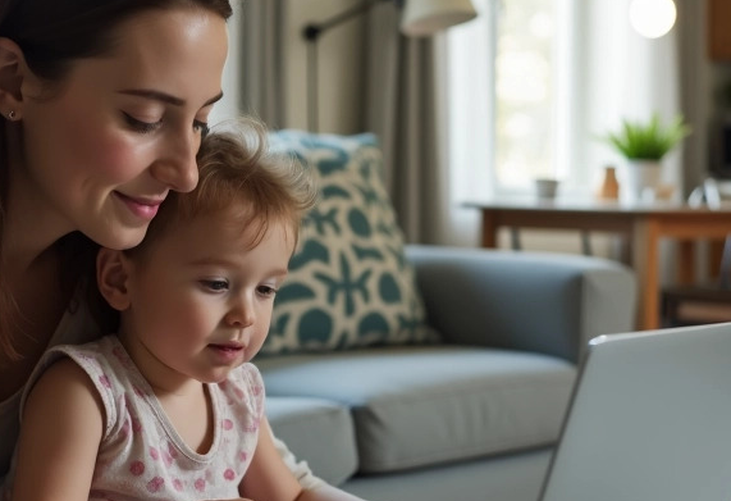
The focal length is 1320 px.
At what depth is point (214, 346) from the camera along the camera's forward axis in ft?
3.92

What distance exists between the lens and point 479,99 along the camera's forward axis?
15.6 feet

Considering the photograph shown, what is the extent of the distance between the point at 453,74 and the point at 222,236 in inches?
140

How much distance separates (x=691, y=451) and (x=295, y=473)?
527 millimetres

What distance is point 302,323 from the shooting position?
292 cm

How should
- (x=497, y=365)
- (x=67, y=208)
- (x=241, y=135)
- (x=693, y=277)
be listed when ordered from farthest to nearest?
(x=693, y=277) → (x=497, y=365) → (x=241, y=135) → (x=67, y=208)

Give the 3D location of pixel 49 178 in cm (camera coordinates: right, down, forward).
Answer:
(-26, -6, 107)

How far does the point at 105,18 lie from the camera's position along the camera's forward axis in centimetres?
104

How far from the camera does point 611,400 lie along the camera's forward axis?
29.8 inches

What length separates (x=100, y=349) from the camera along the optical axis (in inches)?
46.0

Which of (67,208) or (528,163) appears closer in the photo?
(67,208)

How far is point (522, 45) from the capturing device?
5451 mm

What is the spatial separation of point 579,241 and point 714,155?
97cm

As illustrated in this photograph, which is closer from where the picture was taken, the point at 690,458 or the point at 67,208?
the point at 690,458

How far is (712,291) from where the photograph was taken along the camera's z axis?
422 cm

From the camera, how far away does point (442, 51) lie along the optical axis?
178 inches

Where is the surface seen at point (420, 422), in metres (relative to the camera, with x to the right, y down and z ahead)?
(0.11, 0.33, 2.58)

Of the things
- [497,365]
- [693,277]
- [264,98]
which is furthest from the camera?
[693,277]

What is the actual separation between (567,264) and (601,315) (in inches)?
5.5

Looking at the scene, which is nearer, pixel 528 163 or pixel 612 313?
pixel 612 313

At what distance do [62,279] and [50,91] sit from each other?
243 millimetres

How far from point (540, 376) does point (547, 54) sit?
3.00 metres

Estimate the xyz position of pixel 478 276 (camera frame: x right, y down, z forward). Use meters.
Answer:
(0.27, 0.06, 3.16)
